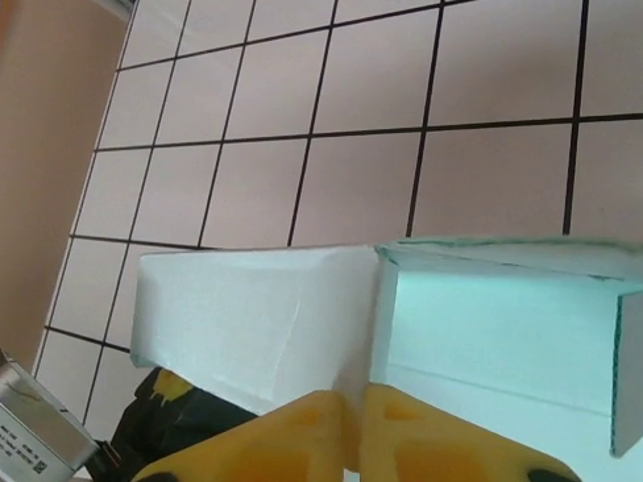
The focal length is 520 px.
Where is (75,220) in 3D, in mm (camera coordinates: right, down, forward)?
(-272, -23, 582)

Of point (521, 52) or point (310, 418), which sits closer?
point (310, 418)

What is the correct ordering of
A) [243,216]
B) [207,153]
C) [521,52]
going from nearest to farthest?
1. [521,52]
2. [243,216]
3. [207,153]

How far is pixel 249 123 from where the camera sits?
46.5 centimetres

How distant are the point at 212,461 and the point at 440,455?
0.030 m

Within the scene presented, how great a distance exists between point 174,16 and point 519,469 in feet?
1.996

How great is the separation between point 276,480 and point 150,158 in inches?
19.86

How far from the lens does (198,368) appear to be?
163 mm

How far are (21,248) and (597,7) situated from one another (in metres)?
0.604

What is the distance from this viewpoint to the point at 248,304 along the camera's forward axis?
141 mm

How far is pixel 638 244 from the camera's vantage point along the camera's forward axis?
24.8cm

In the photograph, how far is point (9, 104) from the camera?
58.4 centimetres

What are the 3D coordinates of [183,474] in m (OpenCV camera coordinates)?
(-0.017, 0.029, 0.065)

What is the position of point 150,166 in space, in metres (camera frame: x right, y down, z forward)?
(-0.172, -0.075, 0.529)

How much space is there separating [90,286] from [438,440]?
529mm

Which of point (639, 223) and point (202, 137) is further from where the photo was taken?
point (202, 137)

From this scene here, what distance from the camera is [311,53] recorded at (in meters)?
0.443

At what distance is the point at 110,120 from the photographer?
592 mm

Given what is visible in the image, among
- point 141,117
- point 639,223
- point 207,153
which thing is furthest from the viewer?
point 141,117

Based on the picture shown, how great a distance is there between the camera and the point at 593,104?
0.304m

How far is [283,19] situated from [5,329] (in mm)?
451

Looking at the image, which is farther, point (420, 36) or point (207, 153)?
point (207, 153)

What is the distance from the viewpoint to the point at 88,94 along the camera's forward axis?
64.3 centimetres
